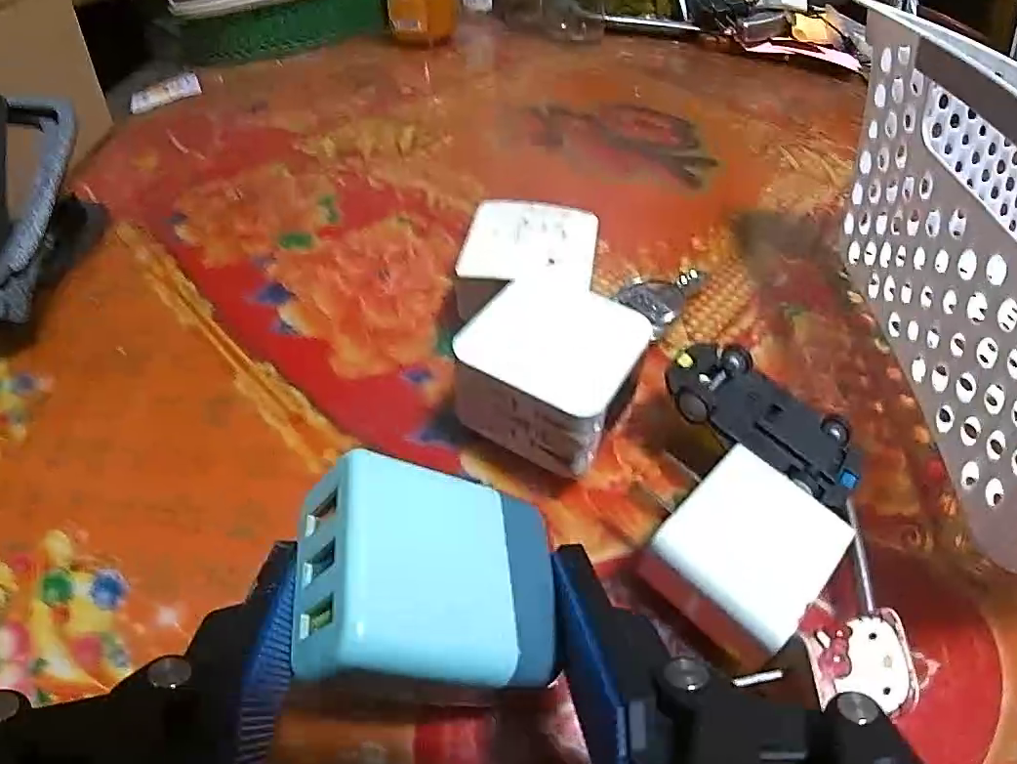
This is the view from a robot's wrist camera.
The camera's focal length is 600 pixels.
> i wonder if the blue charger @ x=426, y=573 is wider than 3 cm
Yes
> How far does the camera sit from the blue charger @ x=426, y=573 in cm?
Around 9.5 cm
